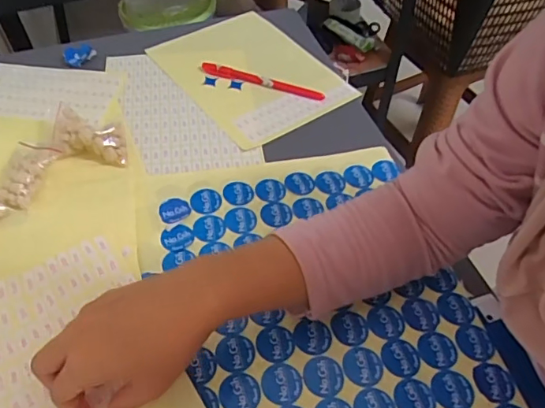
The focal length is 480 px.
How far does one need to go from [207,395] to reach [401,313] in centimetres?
16.3

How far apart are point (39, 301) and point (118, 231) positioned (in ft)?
0.274

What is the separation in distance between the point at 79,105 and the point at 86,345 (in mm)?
322

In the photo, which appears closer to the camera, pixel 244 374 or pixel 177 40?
pixel 244 374

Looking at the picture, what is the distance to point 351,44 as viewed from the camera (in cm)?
126.3

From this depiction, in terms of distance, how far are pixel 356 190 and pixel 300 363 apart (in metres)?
0.181

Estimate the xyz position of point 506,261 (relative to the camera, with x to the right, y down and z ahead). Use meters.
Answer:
(0.139, 0.034, 0.292)

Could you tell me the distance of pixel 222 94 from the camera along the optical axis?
0.538 metres

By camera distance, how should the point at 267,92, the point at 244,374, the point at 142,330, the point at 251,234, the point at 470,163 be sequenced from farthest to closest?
1. the point at 267,92
2. the point at 251,234
3. the point at 244,374
4. the point at 470,163
5. the point at 142,330

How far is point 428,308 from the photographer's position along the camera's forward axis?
0.389 m

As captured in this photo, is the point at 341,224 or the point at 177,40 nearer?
the point at 341,224

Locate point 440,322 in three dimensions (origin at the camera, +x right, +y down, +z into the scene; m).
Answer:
(0.131, 0.093, 0.381)

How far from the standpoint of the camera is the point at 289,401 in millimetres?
333

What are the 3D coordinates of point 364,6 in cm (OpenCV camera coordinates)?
(26.1, -56.3, 137.5)

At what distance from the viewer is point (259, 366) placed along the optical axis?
34.6 centimetres

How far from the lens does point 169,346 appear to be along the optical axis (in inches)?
10.50

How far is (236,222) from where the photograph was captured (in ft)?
1.405

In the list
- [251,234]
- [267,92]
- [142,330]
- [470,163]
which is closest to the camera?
[142,330]

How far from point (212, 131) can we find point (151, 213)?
0.121 metres

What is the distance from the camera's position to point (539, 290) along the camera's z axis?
0.290 meters

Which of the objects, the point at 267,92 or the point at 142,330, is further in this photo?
the point at 267,92

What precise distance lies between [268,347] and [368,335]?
0.077m

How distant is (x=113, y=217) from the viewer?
1.351ft
